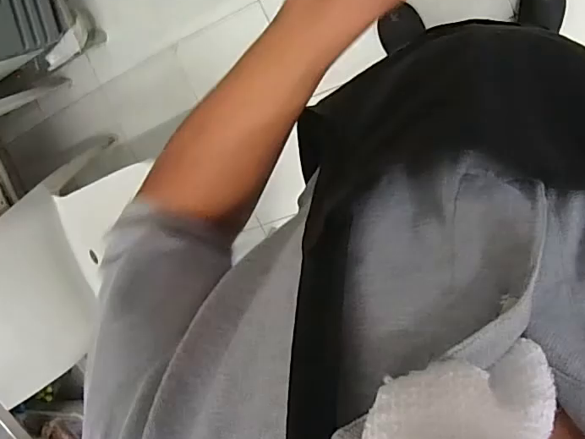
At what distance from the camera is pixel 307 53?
32.4 centimetres

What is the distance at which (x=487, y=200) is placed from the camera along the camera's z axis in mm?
194

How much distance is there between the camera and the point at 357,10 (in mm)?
311

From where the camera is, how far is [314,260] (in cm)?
21.8

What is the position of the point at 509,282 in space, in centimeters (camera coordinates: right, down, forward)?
(7.4, 2.4, 17.1)

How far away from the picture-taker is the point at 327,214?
0.236m

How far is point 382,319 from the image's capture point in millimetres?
181

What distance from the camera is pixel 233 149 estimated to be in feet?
1.124

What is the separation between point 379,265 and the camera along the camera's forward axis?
19.8 centimetres

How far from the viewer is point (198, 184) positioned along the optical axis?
0.347 meters

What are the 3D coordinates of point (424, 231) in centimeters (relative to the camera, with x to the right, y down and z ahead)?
(5.1, 0.5, 20.1)
